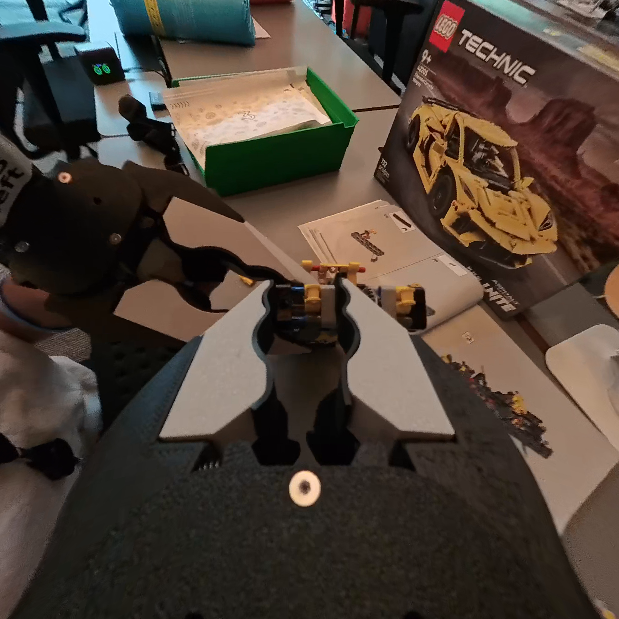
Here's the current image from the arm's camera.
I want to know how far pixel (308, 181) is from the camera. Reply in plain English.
Pixel (308, 181) appears at a camera distance of 53.5 centimetres.

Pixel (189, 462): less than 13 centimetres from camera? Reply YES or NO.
YES

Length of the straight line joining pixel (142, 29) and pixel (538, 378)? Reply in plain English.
As the crow flies, pixel (142, 29) to pixel (538, 378) is 124.6 centimetres.

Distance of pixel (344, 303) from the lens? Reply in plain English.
The depth of pixel (344, 303) is 12.0 centimetres.

